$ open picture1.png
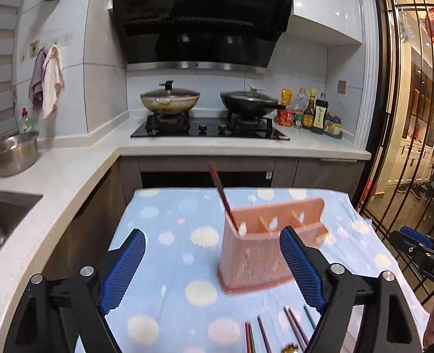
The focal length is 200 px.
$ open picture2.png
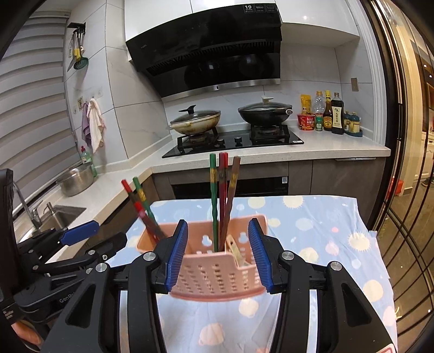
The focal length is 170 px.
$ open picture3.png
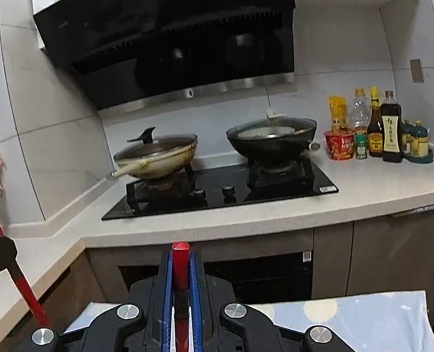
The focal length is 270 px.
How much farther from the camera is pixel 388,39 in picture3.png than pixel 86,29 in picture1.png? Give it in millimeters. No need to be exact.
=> 515
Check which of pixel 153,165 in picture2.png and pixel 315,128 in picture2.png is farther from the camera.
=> pixel 315,128 in picture2.png
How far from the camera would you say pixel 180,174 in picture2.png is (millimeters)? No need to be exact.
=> 812
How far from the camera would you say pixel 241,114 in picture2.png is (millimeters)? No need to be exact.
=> 904
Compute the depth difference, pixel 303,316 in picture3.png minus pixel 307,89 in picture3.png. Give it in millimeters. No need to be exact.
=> -716
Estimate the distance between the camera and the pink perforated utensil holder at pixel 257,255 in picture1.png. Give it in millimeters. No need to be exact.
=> 256
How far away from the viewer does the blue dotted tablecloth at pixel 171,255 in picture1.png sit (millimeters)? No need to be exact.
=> 363
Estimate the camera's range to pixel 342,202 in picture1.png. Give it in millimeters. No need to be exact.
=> 567
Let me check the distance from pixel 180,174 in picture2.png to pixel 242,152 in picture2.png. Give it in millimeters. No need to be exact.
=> 315
